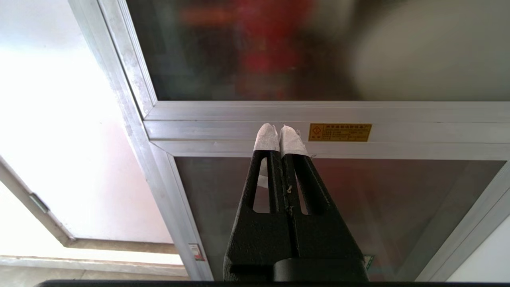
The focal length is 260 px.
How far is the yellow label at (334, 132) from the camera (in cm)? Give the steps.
Actual span ≈ 9.0 cm
Endpoints: (309, 132), (369, 132)
Apparent span = 369 - 309 = 60 px
Distance = focal length × actual span / apparent span = 260 × 9.0 / 60 = 39.0 cm
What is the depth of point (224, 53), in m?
0.341
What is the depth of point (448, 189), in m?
0.439
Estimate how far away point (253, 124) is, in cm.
39.4
